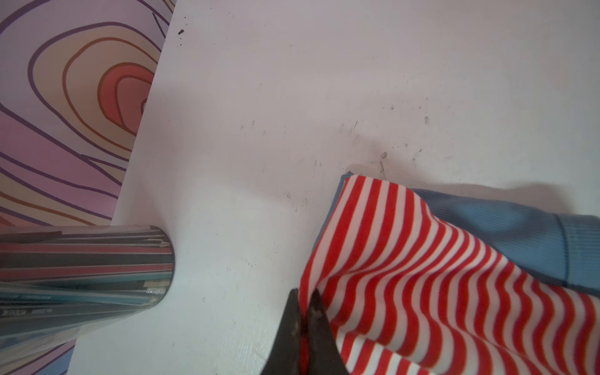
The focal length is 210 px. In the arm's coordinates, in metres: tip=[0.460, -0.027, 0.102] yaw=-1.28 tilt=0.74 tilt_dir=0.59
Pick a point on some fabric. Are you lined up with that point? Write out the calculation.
Fabric: pixel (432, 305)
Spot straight below the gripper: (328, 272)
Offset right in the image ≈ 0.068 m
Offset up in the image ≈ -0.011 m
Image right, in the arm's axes = (cos(yaw), sin(yaw)) = (cos(-1.28), sin(-1.28)) = (0.287, -0.958)
Image up, in the arm's axes = (-sin(yaw), cos(yaw)) = (0.958, 0.287)
Move = offset right × image right + offset up × image up = 0.068 × (0.287, -0.958) + (-0.011) × (0.958, 0.287) = (0.009, -0.068) m
Target = tip + move = (0.460, -0.027) + (0.009, -0.068) = (0.469, -0.095) m
Distance to move = √(0.009² + (-0.068)²) = 0.069 m
Lined up (within 0.02 m)? 0.069 ≥ 0.02, so no
